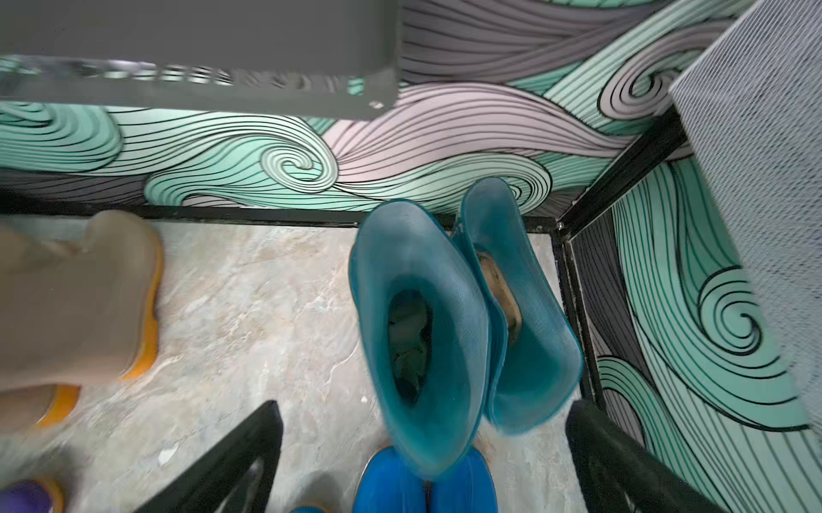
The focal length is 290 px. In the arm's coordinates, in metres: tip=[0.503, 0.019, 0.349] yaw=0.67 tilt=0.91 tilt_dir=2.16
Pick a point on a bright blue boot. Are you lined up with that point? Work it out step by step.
Bright blue boot: pixel (537, 358)
Spot straight below the gripper: (394, 404)
Offset right in the image: about 0.085 m
Offset up in the image: about 0.028 m
Image right, in the arm's axes = (cos(yaw), sin(yaw)) = (cos(0.67), sin(0.67)) = (0.784, 0.621)
Image up, in the arm's axes = (-sin(yaw), cos(yaw)) = (-0.621, 0.784)
Move = offset right * image right + offset up * image up = 0.085 * (0.784, 0.621) + 0.028 * (-0.621, 0.784) = (0.049, 0.075) m
Target = tip + move = (0.503, 0.019) + (0.049, 0.075) = (0.552, 0.094) m
Length of the move = sqrt(0.049^2 + 0.075^2) = 0.090 m
Lined up (within 0.02 m)? 0.090 >= 0.02, so no
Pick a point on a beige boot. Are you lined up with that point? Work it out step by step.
Beige boot: pixel (78, 334)
Spot straight below the gripper: (394, 404)
Offset right in the image: about -0.350 m
Offset up in the image: about 0.063 m
Image right, in the arm's axes = (cos(yaw), sin(yaw)) = (cos(0.67), sin(0.67)) = (0.784, 0.621)
Image up, in the arm's axes = (-sin(yaw), cos(yaw)) = (-0.621, 0.784)
Move = offset right * image right + offset up * image up = -0.350 * (0.784, 0.621) + 0.063 * (-0.621, 0.784) = (-0.314, -0.168) m
Target = tip + move = (0.503, 0.019) + (-0.314, -0.168) = (0.189, -0.149) m
Length of the move = sqrt((-0.314)^2 + (-0.168)^2) = 0.356 m
Lined up (within 0.02 m)? 0.356 >= 0.02, so no
